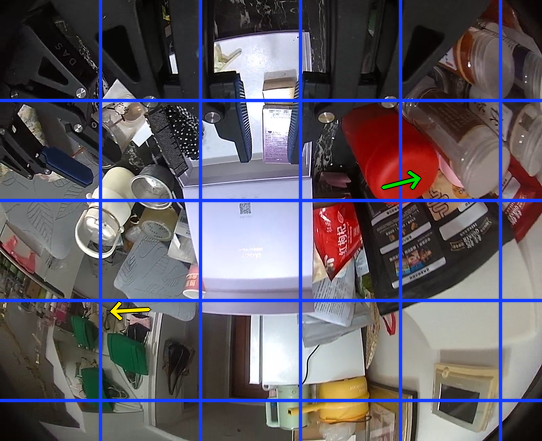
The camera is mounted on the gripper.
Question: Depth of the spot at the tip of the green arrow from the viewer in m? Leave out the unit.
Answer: 0.199

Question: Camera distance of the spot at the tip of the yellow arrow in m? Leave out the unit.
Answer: 1.524

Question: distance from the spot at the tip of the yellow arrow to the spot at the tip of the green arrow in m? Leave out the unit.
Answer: 2.541

